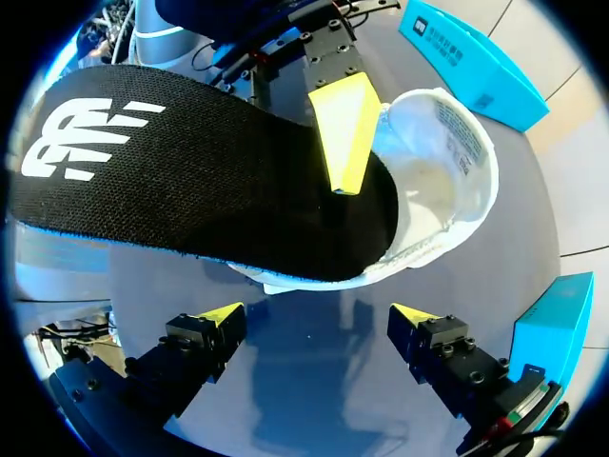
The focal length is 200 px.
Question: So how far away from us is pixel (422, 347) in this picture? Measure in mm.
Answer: 63

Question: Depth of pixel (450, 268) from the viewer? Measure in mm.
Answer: 201

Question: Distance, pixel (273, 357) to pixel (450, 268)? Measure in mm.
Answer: 225

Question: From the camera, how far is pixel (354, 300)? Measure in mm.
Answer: 191

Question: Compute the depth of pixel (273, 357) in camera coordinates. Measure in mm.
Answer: 177

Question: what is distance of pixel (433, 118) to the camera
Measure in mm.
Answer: 77

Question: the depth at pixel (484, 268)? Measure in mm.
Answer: 203

